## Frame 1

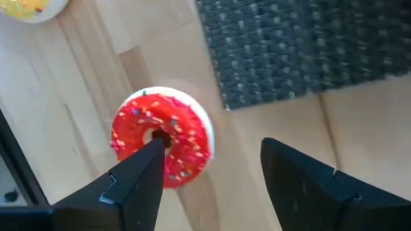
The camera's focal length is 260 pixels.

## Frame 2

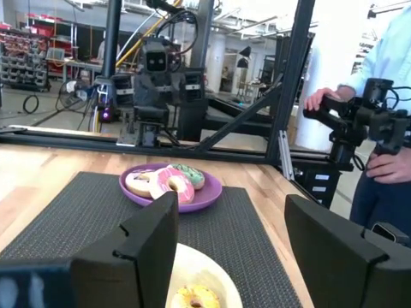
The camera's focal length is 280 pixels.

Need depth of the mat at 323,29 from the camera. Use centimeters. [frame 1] 11.2 centimeters from the camera.
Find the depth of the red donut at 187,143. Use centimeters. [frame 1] The camera is 12.4 centimeters from the red donut at 187,143.
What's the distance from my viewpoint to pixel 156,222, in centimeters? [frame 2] That's 7.8 centimeters.
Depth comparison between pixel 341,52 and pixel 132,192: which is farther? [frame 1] I think pixel 341,52.
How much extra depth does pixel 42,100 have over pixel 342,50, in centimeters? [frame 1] About 5.0 centimeters further away.
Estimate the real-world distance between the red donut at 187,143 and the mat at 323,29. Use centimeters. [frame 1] Roughly 7.7 centimeters in a straight line.
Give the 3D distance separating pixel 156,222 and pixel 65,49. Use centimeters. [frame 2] I'd say 406.7 centimeters.
